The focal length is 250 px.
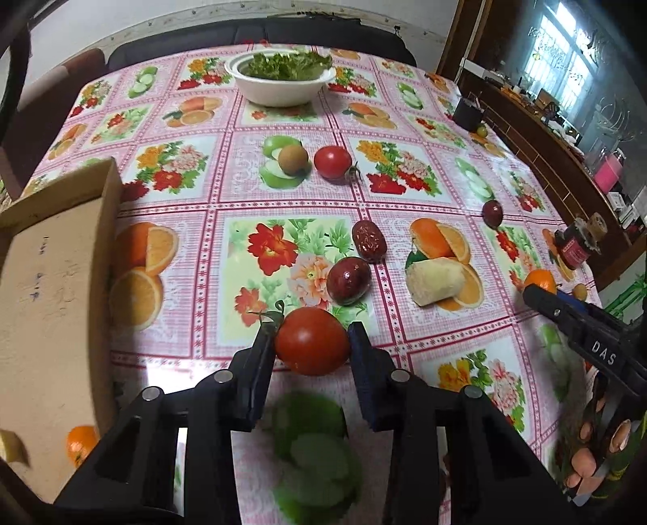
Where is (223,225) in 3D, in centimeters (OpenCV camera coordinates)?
(-6.5, -2.9, 17.6)

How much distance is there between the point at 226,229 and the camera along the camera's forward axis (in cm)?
17.4

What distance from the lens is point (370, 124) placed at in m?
0.284

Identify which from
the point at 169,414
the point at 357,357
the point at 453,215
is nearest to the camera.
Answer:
the point at 169,414

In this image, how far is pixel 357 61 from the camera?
365mm

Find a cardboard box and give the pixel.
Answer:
(53, 315)

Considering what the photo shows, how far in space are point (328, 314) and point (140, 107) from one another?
15.96 inches

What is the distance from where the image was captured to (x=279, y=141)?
238 mm

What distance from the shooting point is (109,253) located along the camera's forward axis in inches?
5.50

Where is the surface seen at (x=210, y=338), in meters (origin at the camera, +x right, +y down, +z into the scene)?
(-0.058, 0.043, 0.132)

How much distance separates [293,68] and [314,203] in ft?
0.700

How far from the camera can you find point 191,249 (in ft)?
0.528

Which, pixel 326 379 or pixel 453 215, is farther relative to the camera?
pixel 453 215

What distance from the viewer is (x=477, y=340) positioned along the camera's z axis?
150 mm

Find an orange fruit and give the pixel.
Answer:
[81, 442]

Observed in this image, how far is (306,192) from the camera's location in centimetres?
20.3

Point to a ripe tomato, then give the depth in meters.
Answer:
(312, 341), 0.099 meters

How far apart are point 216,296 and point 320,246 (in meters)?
0.078

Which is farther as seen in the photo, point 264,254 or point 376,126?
point 376,126

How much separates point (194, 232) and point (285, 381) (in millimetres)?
122

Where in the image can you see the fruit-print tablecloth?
[194, 117]
